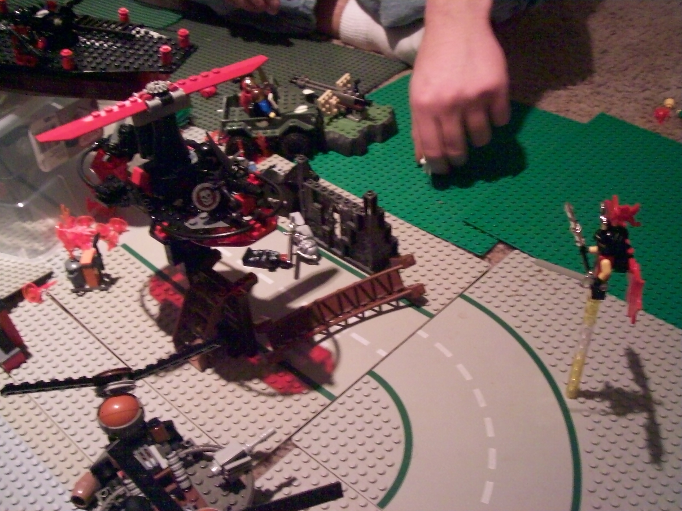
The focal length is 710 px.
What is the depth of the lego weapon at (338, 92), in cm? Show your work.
Edges: (289, 80), (371, 104)
Physical span ≈ 8.7 cm
Span in pixels = sqrt((371 - 289)^2 + (104 - 80)^2) = 85 px
Depth = focal length * physical span / span in pixels = 710 * 8.7 / 85 = 72.7 cm
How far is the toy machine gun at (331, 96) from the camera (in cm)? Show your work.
Edges: (289, 80), (371, 104)
Physical span ≈ 8.7 cm
Span in pixels = sqrt((371 - 289)^2 + (104 - 80)^2) = 85 px
Depth = focal length * physical span / span in pixels = 710 * 8.7 / 85 = 72.7 cm
